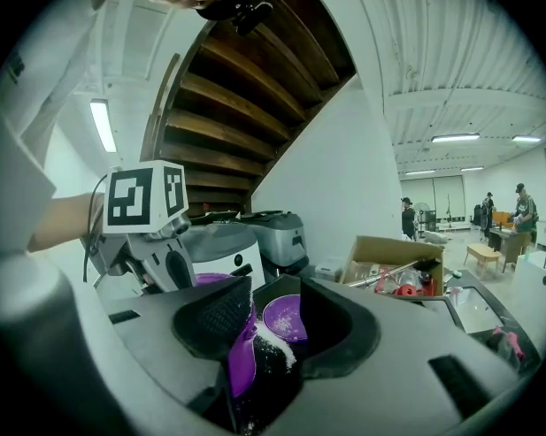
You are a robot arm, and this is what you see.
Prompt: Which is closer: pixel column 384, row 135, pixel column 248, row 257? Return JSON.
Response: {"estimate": "pixel column 248, row 257"}

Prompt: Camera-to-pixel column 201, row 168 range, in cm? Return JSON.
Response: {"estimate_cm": 123.7}

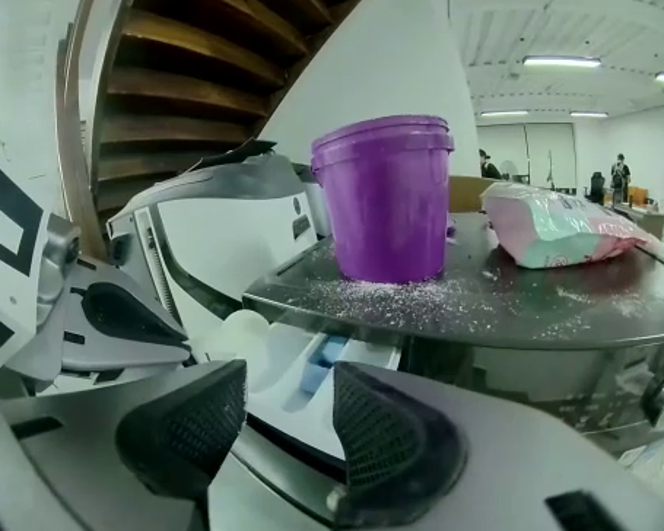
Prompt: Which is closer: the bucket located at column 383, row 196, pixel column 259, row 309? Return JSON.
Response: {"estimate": "bucket located at column 383, row 196"}

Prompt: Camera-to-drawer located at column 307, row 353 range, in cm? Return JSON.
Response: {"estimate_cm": 23.1}

